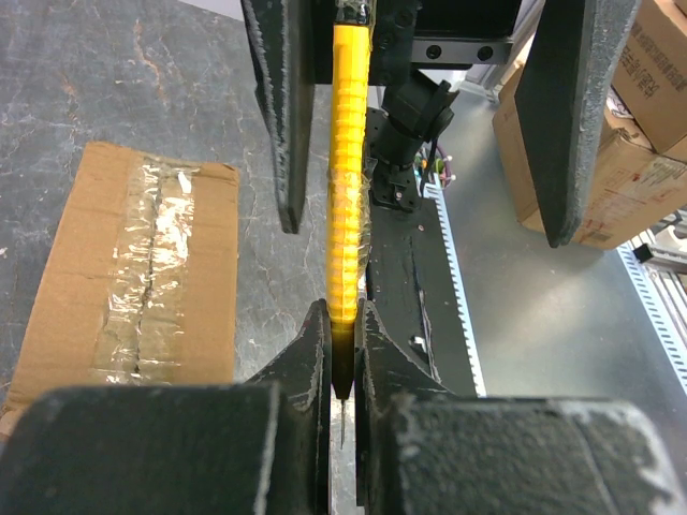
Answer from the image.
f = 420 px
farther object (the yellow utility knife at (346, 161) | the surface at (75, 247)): The surface at (75, 247)
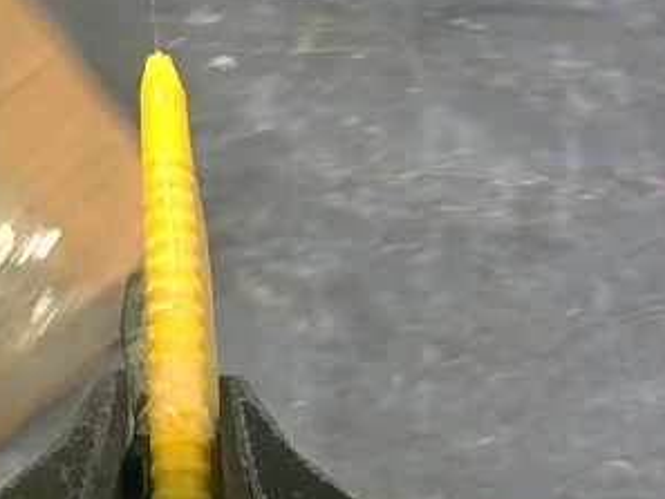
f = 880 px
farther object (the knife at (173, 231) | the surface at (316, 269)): The surface at (316, 269)
